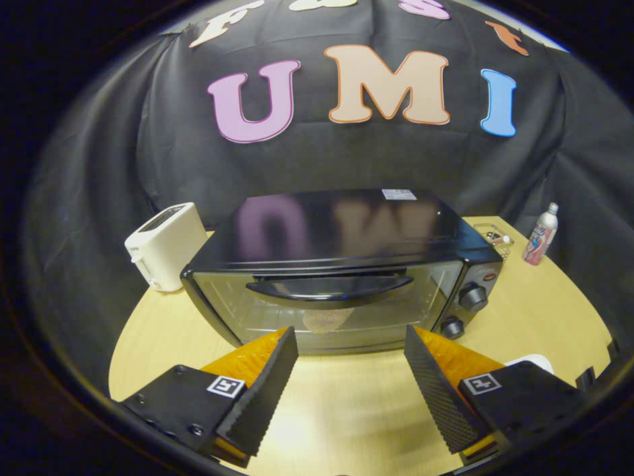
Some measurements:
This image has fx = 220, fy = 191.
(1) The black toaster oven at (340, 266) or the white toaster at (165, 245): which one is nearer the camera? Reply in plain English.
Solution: The nearer to the camera, of the black toaster oven at (340, 266) and the white toaster at (165, 245), is the black toaster oven.
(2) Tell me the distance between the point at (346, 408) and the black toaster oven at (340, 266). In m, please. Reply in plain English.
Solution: A straight line from the point at (346, 408) to the black toaster oven at (340, 266) would be 0.217 m long.
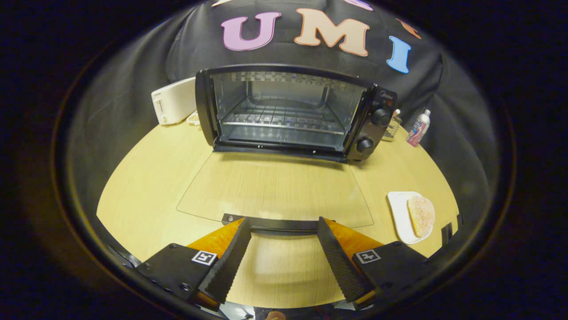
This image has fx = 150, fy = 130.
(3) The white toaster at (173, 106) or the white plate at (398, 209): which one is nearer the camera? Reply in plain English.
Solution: The nearer to the camera, of the white toaster at (173, 106) and the white plate at (398, 209), is the white plate.
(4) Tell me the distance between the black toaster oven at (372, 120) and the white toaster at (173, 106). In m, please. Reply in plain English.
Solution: A straight line from the black toaster oven at (372, 120) to the white toaster at (173, 106) would be 0.530 m long.
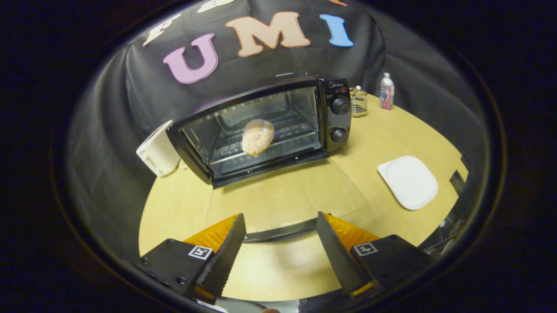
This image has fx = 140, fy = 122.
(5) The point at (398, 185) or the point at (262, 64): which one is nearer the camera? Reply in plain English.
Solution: The nearer to the camera, of the point at (398, 185) and the point at (262, 64), is the point at (398, 185).
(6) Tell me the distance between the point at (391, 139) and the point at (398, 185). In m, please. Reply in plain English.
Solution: A straight line from the point at (391, 139) to the point at (398, 185) would be 0.183 m long.
